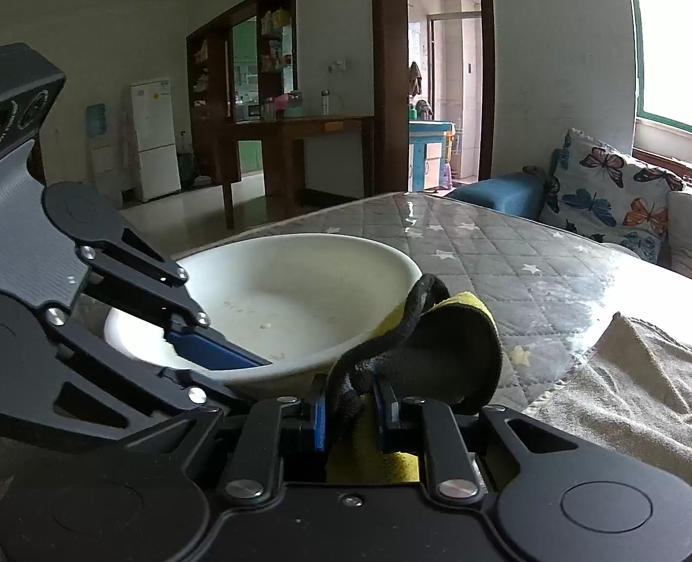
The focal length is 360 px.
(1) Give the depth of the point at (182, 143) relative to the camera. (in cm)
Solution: 395.2 centimeters
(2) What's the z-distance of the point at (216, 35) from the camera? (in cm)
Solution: 337.0 centimeters
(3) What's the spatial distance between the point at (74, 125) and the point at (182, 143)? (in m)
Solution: 1.430 meters
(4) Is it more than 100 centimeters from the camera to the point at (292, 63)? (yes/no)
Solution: yes
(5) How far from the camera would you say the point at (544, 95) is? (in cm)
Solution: 146.2 centimeters
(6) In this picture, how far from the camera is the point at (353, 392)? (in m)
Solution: 0.117 meters
